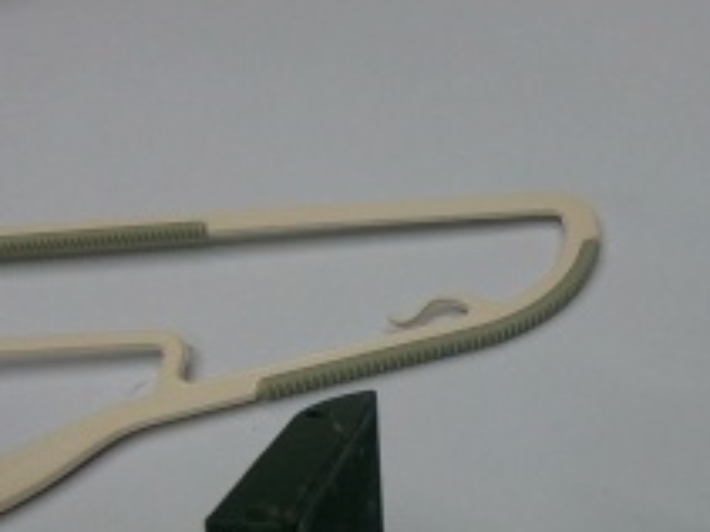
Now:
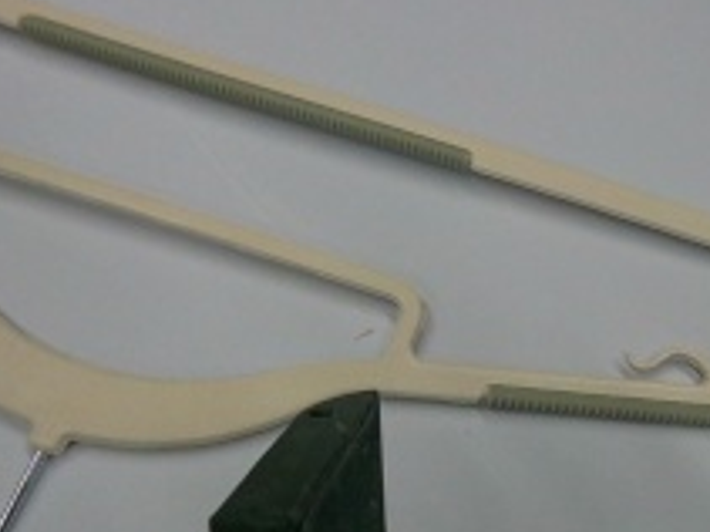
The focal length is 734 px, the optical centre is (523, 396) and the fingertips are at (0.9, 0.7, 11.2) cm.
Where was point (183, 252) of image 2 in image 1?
out of view
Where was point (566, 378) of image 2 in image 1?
[338, 350]
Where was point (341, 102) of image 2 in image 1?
[76, 229]
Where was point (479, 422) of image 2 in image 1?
[263, 415]
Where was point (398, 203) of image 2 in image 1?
[146, 281]
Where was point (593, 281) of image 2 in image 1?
[345, 278]
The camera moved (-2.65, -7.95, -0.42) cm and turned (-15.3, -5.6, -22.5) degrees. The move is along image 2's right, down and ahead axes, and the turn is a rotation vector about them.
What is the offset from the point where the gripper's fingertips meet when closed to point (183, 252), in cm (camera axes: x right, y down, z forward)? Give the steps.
In image 1: out of view, so can't triangulate
Depth by eye ≈ 21.3 cm
Right of the camera = (x - centre x) * depth / focal length = (183 - 523) * 21.3 / 734 = -9.9 cm
Down from the camera = (y - centre y) * depth / focal length = (252 - 396) * 21.3 / 734 = -4.2 cm
From the fingertips = (right, down, depth) - fingertips = (-9.9, -4.2, 21.3) - (0.9, 0.7, 11.2) = (-10.8, -4.9, 10.1) cm
Between the fingers? no
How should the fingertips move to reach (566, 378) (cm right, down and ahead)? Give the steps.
In image 1: (338, 350)
Lens distortion: small
With the camera's turn undone = (338, 350) rotated by (15.3, 5.6, 22.5) degrees = (474, 94)
Disparity in y = 94 - 378 = -284 px
Pixels from centre = 94 - 396 = -302 px
Depth = (focal length * move down - pixels from centre * move ahead) / disparity = (734 * (-7.95) - (-302) * (-0.42)) / (-284) = (-5835.3 - 126.84) / (-284) = -5962.14 / (-284) = 21.0 cm
Right of the camera = (x - centre x) * depth / focal length = (566 - 523) * 21.0 / 734 = 1.2 cm
Down from the camera = (y - centre y) * depth / focal length = (378 - 396) * 21.0 / 734 = -0.5 cm
From the fingertips = (right, down, depth) - fingertips = (1.2, -0.5, 21.0) - (0.9, 0.7, 11.2) = (0.3, -1.2, 9.8) cm
Between the fingers? no
